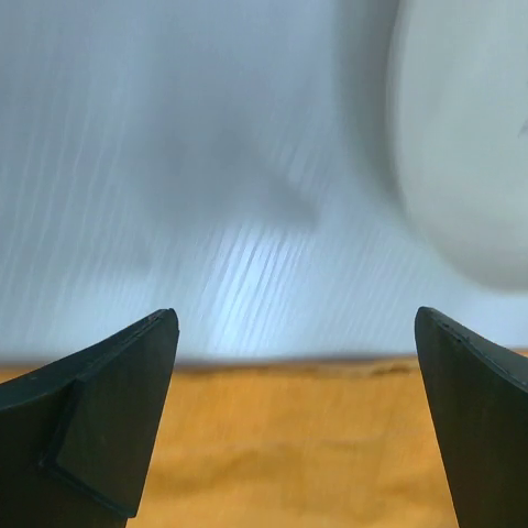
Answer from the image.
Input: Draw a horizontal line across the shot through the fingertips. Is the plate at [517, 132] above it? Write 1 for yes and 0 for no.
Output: 1.
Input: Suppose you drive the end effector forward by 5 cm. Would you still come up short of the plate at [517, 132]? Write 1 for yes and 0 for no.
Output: 1
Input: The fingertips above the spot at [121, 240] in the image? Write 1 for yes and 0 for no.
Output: 0.
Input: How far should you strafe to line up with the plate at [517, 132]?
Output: Right: 101 mm.
